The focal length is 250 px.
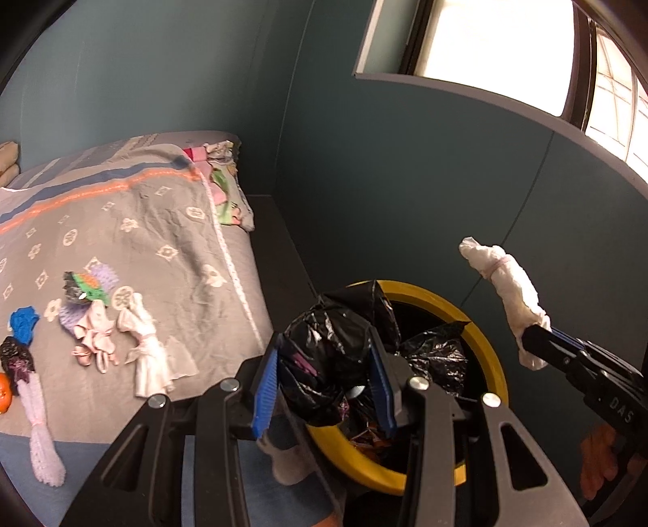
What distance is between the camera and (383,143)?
583 millimetres

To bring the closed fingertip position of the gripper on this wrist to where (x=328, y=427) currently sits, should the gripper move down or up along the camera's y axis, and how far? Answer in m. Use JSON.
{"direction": "down", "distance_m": 0.087}

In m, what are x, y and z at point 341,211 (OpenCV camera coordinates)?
(0.062, -0.218, 0.827)

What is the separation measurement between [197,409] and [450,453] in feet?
0.242

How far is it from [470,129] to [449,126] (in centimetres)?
5.2

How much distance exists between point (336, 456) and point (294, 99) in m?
1.550

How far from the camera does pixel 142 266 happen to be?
0.339 m

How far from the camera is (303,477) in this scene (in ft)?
0.623

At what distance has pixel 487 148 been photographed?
324mm

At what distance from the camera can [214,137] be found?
1.131 m

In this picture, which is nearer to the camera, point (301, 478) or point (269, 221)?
point (301, 478)

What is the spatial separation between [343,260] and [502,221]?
56.8cm

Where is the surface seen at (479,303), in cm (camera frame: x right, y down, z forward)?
(28.4, 5.0, 38.6)

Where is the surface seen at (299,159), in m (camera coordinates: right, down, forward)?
(-0.119, -0.585, 1.157)

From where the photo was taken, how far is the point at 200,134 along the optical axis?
3.742 ft

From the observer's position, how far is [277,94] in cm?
122.9

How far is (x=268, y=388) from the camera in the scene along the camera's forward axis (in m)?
0.085

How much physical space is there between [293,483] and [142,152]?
938 millimetres

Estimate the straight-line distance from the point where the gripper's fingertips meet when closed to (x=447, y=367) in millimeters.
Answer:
81

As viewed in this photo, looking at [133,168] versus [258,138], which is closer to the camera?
[133,168]

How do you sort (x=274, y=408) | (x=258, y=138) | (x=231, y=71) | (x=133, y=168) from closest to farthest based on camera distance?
(x=274, y=408) < (x=133, y=168) < (x=231, y=71) < (x=258, y=138)

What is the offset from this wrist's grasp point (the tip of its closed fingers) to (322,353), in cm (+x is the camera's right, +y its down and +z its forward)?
(0.0, -0.1, -2.6)

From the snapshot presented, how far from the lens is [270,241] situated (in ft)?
4.263

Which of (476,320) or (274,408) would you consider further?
(476,320)

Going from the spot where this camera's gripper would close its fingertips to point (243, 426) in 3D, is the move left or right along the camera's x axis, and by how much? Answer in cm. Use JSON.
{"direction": "left", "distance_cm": 2.4}

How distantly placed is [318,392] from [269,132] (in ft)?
5.428

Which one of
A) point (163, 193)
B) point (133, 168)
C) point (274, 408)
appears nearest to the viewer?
point (274, 408)
